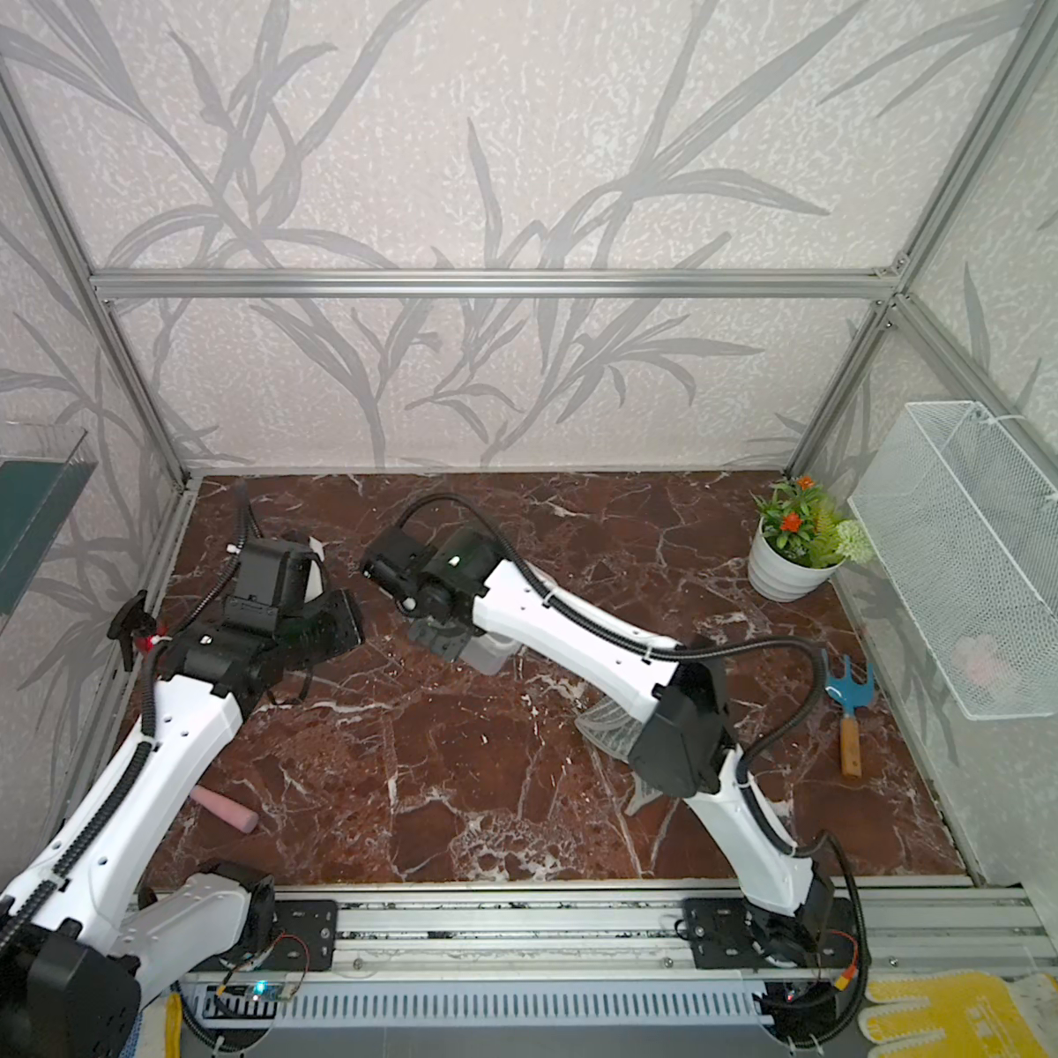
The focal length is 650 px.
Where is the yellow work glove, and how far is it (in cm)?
(959, 1003), 70.6 cm
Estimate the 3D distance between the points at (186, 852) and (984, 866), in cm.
102.3
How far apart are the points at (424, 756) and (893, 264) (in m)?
0.980
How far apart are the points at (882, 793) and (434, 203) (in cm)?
99.4
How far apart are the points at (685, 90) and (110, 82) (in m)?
0.693
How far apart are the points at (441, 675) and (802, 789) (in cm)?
51.0
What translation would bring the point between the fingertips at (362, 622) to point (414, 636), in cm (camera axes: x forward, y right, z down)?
-2.9, 6.6, 1.2
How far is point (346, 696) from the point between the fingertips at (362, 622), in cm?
20.7
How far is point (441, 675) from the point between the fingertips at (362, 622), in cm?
22.2
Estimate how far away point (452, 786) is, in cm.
86.2
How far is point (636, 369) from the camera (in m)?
1.106
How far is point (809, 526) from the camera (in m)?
0.941
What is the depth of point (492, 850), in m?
0.813
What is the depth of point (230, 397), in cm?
113.9
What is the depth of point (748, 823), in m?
0.597
